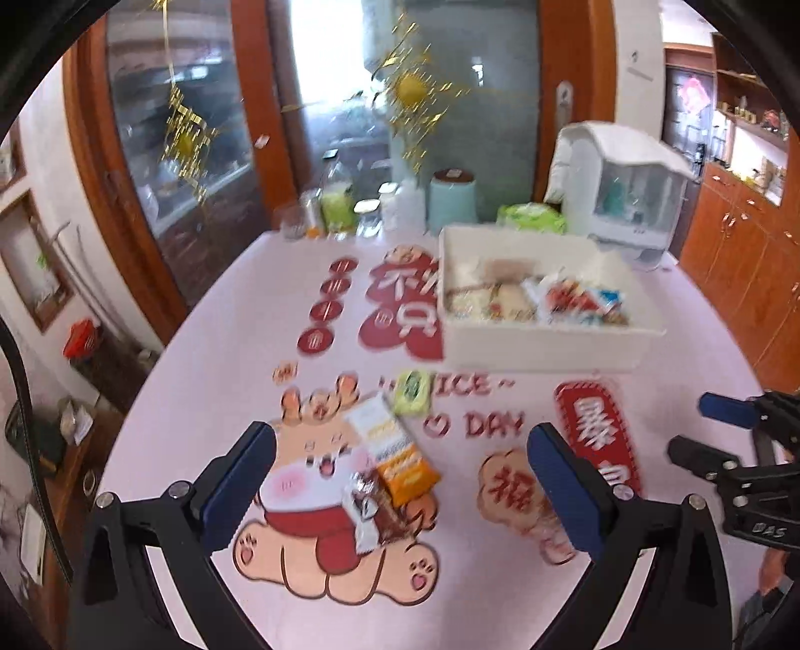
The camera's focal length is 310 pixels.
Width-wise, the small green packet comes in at 44 mm.
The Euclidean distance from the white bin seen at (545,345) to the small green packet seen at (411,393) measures 164 mm.
